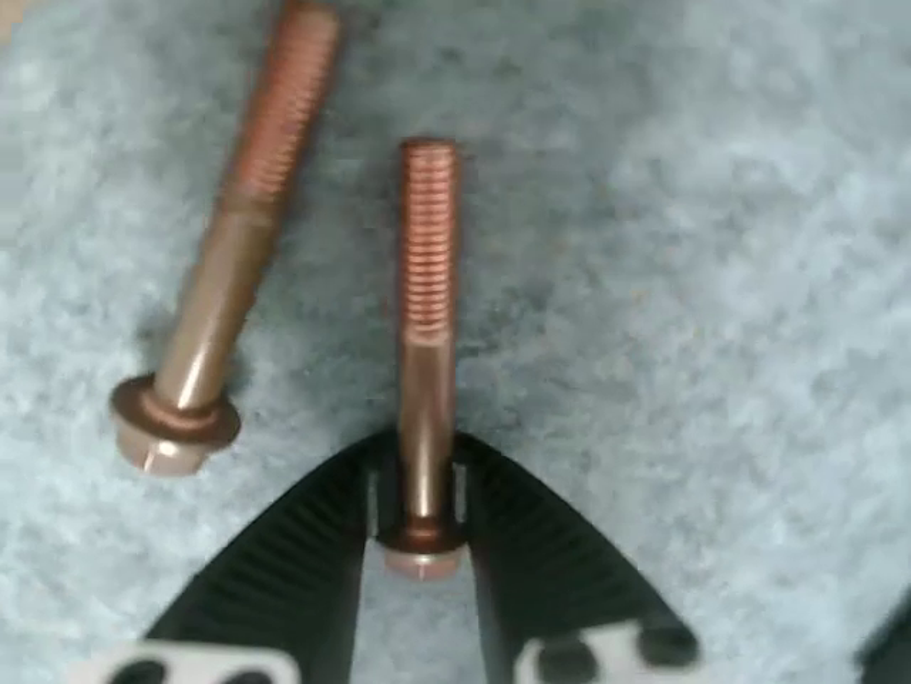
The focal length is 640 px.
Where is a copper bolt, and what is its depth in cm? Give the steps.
Pixel: (175, 416)
Opposite edges: (149, 470), (336, 46)
Apparent span = sqrt((336 - 149)**2 + (470 - 46)**2) = 463 px
True span ~ 7.1 cm
Depth = focal length * true span / apparent span = 640 * 7.1 / 463 = 9.8 cm
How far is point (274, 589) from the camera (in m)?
0.087
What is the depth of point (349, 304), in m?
0.110
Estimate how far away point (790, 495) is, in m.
0.129
